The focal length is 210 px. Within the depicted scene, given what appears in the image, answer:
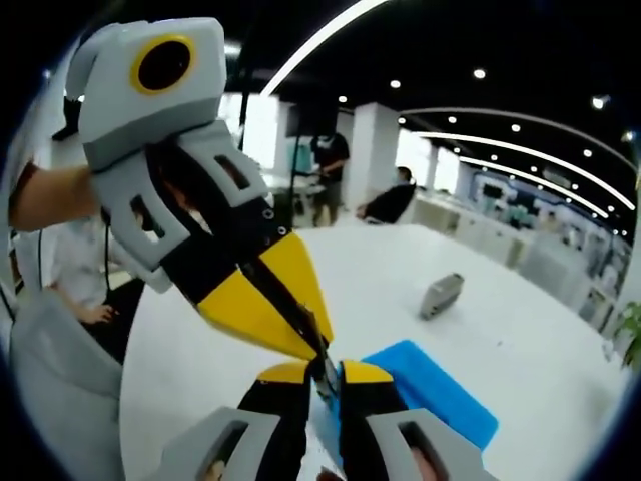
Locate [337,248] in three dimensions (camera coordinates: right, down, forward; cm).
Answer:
(4.0, -1.5, 63.8)

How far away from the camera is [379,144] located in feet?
11.278

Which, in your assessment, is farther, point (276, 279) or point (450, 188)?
point (450, 188)

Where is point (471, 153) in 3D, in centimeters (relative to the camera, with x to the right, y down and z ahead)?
(416.3, -280.8, 440.7)

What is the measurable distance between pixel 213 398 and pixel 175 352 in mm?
98

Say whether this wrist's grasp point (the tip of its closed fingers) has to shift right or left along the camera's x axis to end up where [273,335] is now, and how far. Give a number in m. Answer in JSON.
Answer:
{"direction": "left", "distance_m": 0.023}

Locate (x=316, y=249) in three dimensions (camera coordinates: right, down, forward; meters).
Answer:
(-0.020, -0.012, 0.616)

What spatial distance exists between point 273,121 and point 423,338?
3986 millimetres

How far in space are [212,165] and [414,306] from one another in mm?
423

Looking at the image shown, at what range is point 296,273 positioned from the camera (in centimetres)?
8.8

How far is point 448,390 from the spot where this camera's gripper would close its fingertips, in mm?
173

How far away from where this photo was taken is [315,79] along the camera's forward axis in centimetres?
279.7

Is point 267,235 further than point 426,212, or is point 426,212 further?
point 426,212

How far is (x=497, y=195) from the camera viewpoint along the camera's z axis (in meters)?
3.552

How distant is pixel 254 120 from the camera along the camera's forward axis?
10.050 ft

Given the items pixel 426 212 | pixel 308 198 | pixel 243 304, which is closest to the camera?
pixel 243 304

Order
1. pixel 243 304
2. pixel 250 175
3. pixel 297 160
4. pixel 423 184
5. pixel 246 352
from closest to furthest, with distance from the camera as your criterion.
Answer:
1. pixel 243 304
2. pixel 250 175
3. pixel 246 352
4. pixel 297 160
5. pixel 423 184

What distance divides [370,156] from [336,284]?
3592 millimetres

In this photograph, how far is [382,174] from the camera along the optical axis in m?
3.711

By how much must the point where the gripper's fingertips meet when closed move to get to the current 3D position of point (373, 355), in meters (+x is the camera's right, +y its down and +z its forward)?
(0.051, 0.052, 0.087)

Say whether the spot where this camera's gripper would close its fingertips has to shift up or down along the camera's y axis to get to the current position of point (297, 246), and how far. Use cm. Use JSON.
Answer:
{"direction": "up", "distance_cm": 6.5}

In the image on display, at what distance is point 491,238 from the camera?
1897 mm

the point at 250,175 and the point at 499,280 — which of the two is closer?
the point at 250,175

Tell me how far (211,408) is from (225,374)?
0.055 meters

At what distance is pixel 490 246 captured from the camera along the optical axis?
6.270 feet

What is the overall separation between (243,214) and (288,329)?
5.2 cm

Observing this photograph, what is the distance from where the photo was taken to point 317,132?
151.9 centimetres
